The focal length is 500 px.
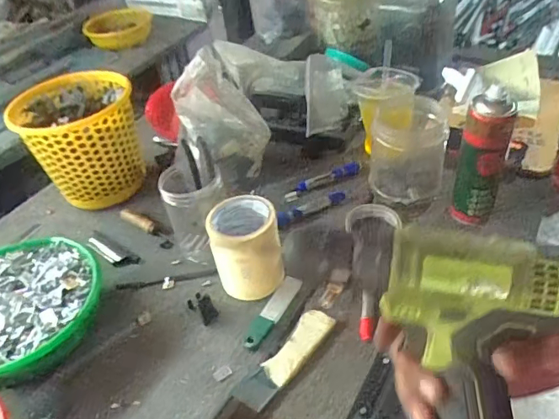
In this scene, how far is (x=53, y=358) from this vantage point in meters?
0.61

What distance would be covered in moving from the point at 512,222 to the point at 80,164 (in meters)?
0.69

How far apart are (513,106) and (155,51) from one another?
1113 mm

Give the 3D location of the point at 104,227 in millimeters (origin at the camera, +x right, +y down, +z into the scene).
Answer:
(-289, 30, 837)

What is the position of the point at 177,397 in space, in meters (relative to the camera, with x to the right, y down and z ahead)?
(-0.123, 0.227, 0.607)

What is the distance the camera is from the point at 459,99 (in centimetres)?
105.0

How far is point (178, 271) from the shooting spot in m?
0.77

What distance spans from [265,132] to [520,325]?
2.065 feet

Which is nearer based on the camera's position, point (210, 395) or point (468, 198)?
point (210, 395)

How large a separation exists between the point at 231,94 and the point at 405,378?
0.58 metres

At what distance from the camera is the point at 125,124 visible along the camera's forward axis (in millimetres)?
806

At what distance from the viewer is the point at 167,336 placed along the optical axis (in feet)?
2.25

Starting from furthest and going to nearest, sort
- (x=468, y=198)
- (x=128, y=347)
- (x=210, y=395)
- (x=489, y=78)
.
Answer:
(x=489, y=78)
(x=468, y=198)
(x=128, y=347)
(x=210, y=395)

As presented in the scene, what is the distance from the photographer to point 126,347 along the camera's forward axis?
2.221 feet

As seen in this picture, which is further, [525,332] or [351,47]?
[351,47]

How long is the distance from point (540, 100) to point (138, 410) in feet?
3.07

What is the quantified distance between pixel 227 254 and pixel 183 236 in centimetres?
12.9

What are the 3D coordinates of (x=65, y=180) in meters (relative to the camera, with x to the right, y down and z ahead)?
(-0.349, -0.047, 0.825)

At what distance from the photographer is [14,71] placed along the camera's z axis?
4.535 feet

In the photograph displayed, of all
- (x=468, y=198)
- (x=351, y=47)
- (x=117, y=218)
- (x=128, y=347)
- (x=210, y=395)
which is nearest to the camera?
(x=210, y=395)

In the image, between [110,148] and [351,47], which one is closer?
[110,148]

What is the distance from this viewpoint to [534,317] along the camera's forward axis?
11.86 inches

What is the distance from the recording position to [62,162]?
79.1 cm
